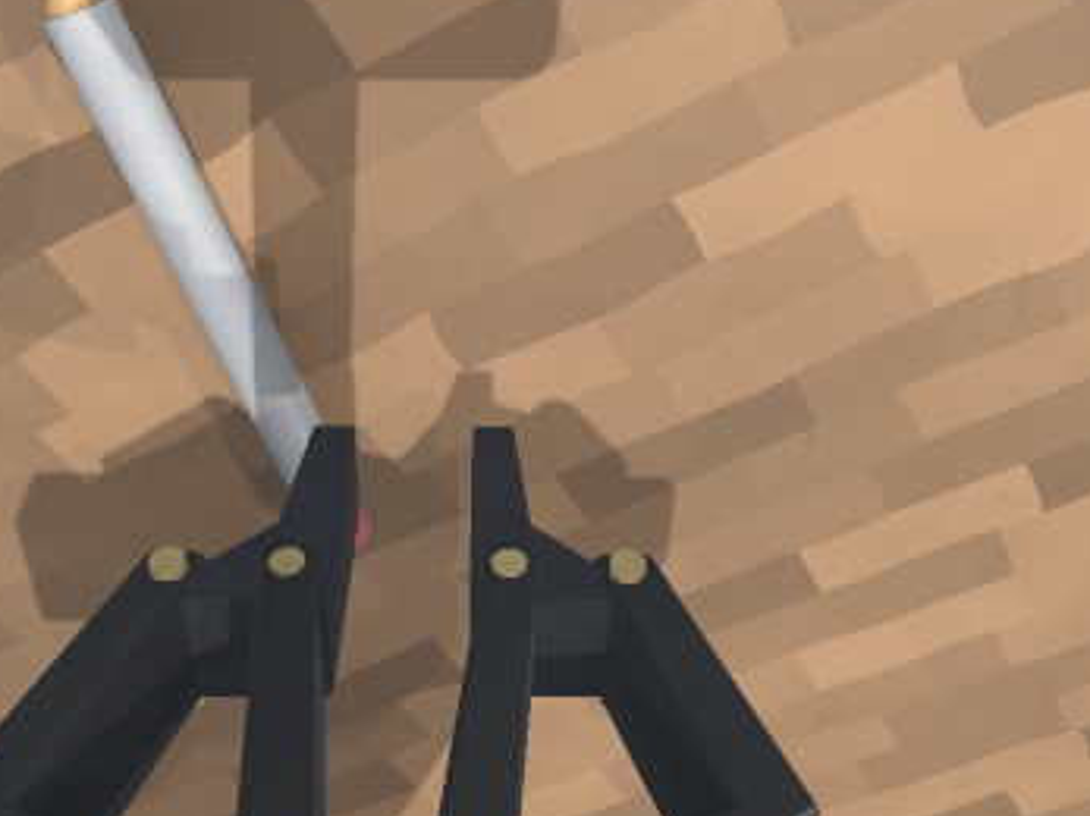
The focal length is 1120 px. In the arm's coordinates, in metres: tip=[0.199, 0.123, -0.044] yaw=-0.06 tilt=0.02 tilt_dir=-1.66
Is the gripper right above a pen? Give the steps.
Pen: at (174, 196)
Going straight down, the gripper lands at: (423, 370)
Error right in the image ≈ -0.036 m
Error up in the image ≈ 0.039 m
Image right, in the arm's axes = (cos(yaw), sin(yaw)) = (cos(-0.06), sin(-0.06)) = (0.998, -0.060)
Image up, in the arm's axes = (-sin(yaw), cos(yaw)) = (0.060, 0.998)
Move = error right * image right + error up * image up = -0.036 * (0.998, -0.060) + 0.039 * (0.060, 0.998) = (-0.034, 0.041) m
New position = tip + move = (0.199, 0.123) + (-0.034, 0.041) = (0.165, 0.164) m
Distance to move = sqrt((-0.034)^2 + 0.041^2) = 0.053 m
Lined up (within 0.02 m)? 0.053 >= 0.02, so no
